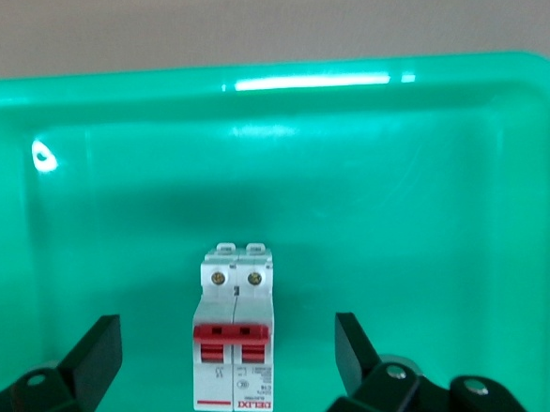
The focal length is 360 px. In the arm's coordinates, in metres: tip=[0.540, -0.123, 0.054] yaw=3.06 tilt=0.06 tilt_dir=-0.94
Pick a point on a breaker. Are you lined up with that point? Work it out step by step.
Breaker: at (234, 318)
Where the gripper would land: (228, 320)
Error right in the picture: about 0.003 m
Error up in the picture: about 0.001 m
Picture right, in the arm's axes = (cos(yaw), sin(yaw)) = (cos(3.06), sin(3.06)) = (-0.997, 0.082)
Picture up, in the arm's axes = (-sin(yaw), cos(yaw)) = (-0.082, -0.997)
Move = error right * picture right + error up * picture up = 0.003 * (-0.997, 0.082) + 0.001 * (-0.082, -0.997) = (-0.003, -0.001) m
New position = tip + move = (0.540, -0.123) + (-0.003, -0.001) = (0.537, -0.124) m
Distance to move = sqrt((-0.003)^2 + (-0.001)^2) = 0.003 m
Lined up (within 0.02 m)? 0.003 < 0.02, so yes
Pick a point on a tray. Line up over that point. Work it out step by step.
Tray: at (390, 179)
Where the gripper would land: (228, 320)
Error right in the picture: about 0.091 m
Error up in the picture: about 0.060 m
Picture right, in the arm's axes = (cos(yaw), sin(yaw)) = (cos(3.06), sin(3.06)) = (-0.997, 0.082)
Picture up, in the arm's axes = (-sin(yaw), cos(yaw)) = (-0.082, -0.997)
Move = error right * picture right + error up * picture up = 0.091 * (-0.997, 0.082) + 0.060 * (-0.082, -0.997) = (-0.096, -0.052) m
New position = tip + move = (0.540, -0.123) + (-0.096, -0.052) = (0.444, -0.175) m
Distance to move = sqrt((-0.096)^2 + (-0.052)^2) = 0.109 m
Lined up to begin with (within 0.02 m)? 0.109 >= 0.02, so no
